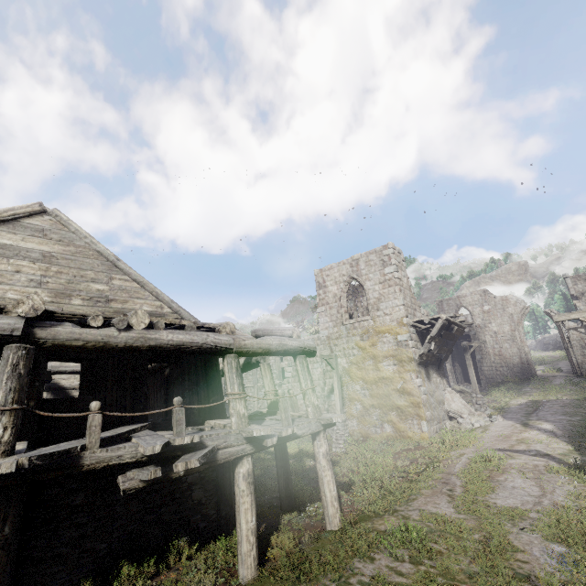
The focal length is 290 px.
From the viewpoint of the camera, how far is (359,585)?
17.0 ft

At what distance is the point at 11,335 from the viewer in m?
5.00

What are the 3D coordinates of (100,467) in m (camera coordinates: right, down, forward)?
(-3.36, 3.04, 5.11)

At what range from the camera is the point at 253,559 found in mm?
5996

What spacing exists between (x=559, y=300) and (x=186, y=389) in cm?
10132

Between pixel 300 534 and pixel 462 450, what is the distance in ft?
28.3

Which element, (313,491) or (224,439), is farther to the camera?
(313,491)

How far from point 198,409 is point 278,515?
13.3ft

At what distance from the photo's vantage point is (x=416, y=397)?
15672 mm

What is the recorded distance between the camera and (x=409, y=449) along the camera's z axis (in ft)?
46.1

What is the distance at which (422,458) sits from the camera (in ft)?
41.2

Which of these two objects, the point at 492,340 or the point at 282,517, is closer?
the point at 282,517

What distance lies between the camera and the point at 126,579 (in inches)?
243

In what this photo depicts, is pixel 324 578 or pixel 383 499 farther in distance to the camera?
pixel 383 499

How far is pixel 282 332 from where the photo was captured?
9.65 meters

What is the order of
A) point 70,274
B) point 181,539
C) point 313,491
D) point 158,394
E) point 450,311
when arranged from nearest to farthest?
point 181,539
point 70,274
point 313,491
point 158,394
point 450,311

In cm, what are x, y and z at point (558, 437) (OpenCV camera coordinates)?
(1149, 623, 1266)

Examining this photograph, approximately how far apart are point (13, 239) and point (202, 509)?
857 cm

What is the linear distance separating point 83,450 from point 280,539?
499cm

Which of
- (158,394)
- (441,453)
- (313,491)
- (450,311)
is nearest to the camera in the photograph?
(313,491)

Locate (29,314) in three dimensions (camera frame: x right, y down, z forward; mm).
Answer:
(-4689, 383, 5219)

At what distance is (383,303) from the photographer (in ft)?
58.9

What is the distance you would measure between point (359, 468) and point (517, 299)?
31.6 meters
